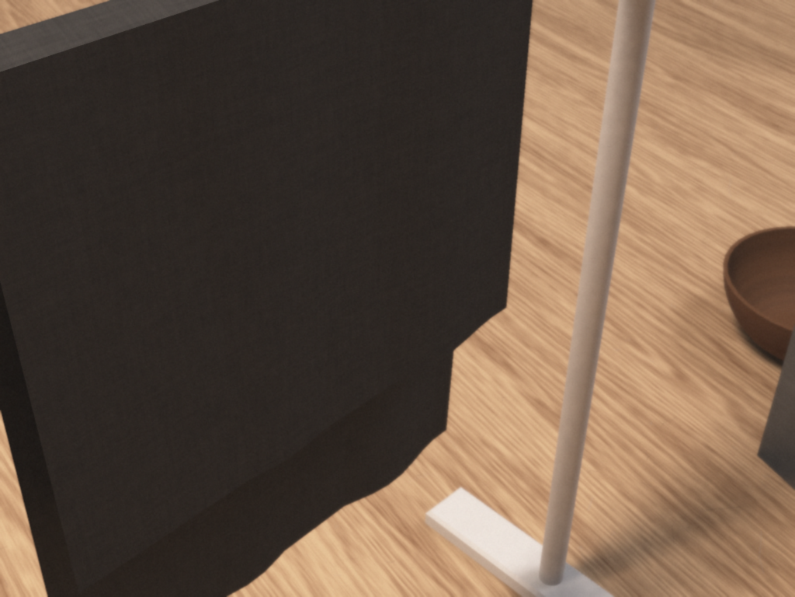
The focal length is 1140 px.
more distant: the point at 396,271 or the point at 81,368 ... the point at 396,271
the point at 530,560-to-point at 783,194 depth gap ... 33.9 cm
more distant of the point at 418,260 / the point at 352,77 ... the point at 418,260
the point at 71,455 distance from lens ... 29.8 cm
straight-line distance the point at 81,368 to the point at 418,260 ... 12.6 cm
